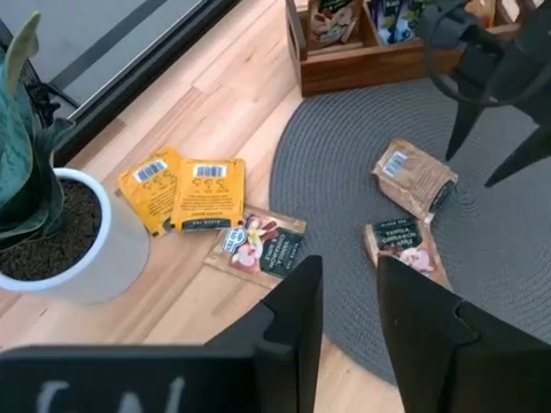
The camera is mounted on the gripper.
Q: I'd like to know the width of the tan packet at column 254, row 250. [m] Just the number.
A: 0.069
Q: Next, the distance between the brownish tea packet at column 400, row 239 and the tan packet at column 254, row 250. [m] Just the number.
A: 0.132
